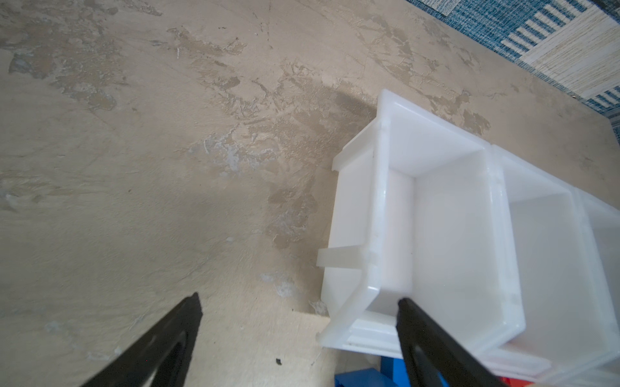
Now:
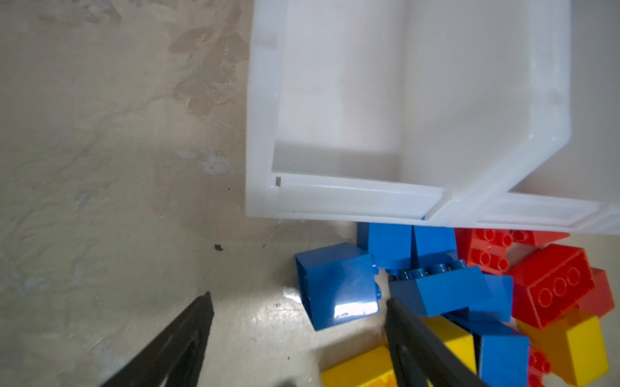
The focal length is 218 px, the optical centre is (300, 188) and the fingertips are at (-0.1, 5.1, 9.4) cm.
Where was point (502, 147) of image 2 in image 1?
[489, 323]
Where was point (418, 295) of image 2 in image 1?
out of view
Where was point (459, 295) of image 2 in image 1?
out of view
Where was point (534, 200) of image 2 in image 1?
[510, 355]
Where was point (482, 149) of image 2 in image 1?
[476, 319]
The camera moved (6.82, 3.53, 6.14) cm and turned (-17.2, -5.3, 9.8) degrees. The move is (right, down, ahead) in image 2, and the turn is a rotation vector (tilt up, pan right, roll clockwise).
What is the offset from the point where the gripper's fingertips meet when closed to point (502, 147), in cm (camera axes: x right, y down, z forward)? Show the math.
Match in image 1: (489, 323)
Lens distortion: small, but non-square pixels can throw off triangulation
Depth by eye: about 9.9 cm
Right of the camera: about 9.3 cm
Down from the camera: about -1.7 cm
Offset = (right, down, depth) - fingertips = (9.3, -1.7, 9.9) - (-0.1, 5.1, 9.4) = (9.4, -6.8, 0.5) cm
Would closing now pinch that exact spot? no
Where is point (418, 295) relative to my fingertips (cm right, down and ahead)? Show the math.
Match in image 1: out of view, so can't triangulate
Depth by eye: about 13.1 cm
Right of the camera: about 7.1 cm
Down from the camera: about 6.1 cm
Offset = (right, down, depth) - fingertips = (7.1, 6.1, 13.1) - (-0.1, 5.1, 9.4) = (7.2, 1.0, 3.7) cm
Would closing now pinch that exact spot? no
